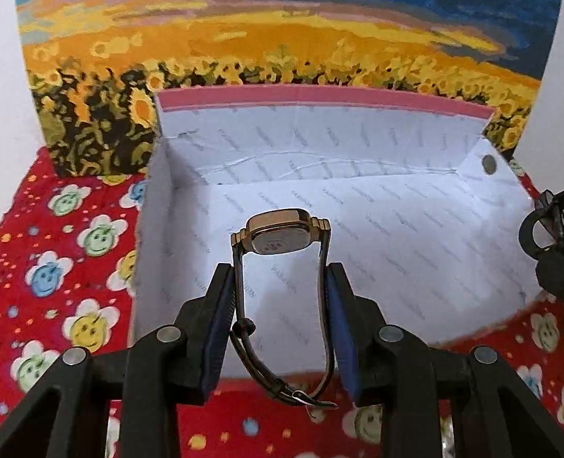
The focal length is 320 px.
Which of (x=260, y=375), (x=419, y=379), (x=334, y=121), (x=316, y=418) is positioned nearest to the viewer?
(x=419, y=379)

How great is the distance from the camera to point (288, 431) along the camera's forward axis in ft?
0.50

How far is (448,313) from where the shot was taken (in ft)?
0.66

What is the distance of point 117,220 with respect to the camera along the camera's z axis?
0.23 meters

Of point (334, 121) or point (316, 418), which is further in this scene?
point (334, 121)

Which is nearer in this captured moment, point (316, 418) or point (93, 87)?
point (316, 418)

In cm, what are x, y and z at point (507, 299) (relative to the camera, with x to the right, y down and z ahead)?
(17.9, 6.2, 20.7)

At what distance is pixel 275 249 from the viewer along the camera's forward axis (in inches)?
5.28

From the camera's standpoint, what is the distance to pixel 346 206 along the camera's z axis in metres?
0.26

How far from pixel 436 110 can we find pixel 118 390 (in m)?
0.27

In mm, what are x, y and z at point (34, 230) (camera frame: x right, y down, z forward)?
(-208, 8, 211)

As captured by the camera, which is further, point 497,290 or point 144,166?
point 144,166

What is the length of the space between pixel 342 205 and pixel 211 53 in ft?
0.51

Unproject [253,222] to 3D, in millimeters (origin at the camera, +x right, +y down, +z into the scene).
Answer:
(-11, -3, 124)

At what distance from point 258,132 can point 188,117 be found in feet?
0.17

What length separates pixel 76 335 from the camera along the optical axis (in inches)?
6.64

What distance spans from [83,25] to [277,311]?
0.793ft

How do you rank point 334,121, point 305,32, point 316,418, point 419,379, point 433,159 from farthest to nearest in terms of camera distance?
1. point 433,159
2. point 334,121
3. point 305,32
4. point 316,418
5. point 419,379

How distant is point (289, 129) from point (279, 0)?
0.10 m

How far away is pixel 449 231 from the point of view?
24.6cm

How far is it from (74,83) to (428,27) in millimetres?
286

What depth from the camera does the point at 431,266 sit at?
22.3cm

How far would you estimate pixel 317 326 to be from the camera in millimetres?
191
